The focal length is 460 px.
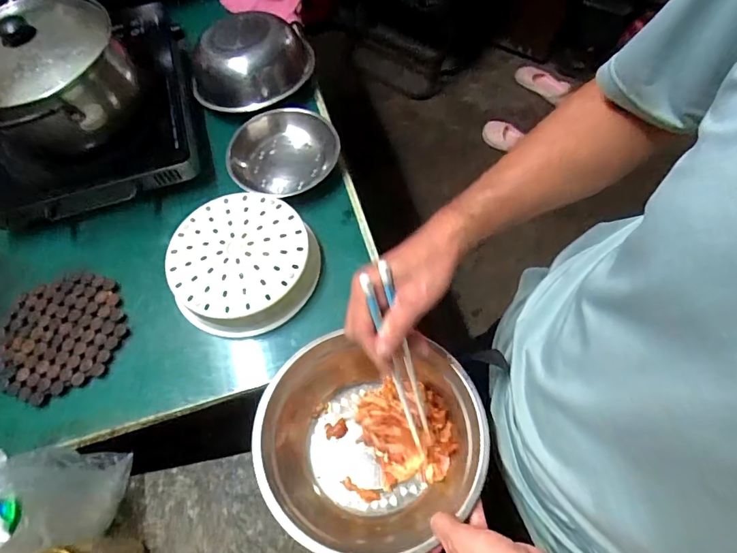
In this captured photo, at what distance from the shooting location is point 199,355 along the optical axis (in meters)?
0.606

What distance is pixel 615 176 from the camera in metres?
0.414

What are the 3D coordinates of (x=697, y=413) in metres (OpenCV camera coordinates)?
(0.164, 0.068, 0.229)

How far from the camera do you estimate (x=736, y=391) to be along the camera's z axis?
209 millimetres

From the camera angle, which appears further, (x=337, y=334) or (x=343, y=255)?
(x=343, y=255)

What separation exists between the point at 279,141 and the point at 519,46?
1.831 meters

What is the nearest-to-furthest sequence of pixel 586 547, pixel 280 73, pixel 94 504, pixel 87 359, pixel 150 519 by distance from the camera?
pixel 586 547 → pixel 94 504 → pixel 150 519 → pixel 87 359 → pixel 280 73

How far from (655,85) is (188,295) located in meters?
0.538

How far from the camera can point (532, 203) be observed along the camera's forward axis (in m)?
0.413

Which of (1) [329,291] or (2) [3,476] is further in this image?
(1) [329,291]

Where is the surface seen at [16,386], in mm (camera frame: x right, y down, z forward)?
(-459, 143, 599)

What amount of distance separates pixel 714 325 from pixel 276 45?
30.31 inches

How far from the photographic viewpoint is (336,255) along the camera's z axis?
68.2 centimetres

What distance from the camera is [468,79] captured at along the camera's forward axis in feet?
6.922

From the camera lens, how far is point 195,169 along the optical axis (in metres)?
0.721

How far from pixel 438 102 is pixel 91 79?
62.58 inches

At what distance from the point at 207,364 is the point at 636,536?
492mm

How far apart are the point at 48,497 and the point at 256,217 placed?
385 millimetres

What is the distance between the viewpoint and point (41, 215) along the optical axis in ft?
2.241

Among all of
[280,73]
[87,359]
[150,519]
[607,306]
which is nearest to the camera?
[607,306]

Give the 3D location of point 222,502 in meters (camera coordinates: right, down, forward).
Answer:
(-0.174, 0.269, 0.547)

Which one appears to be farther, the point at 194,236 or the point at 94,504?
the point at 194,236

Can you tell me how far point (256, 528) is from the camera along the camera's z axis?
0.533 metres
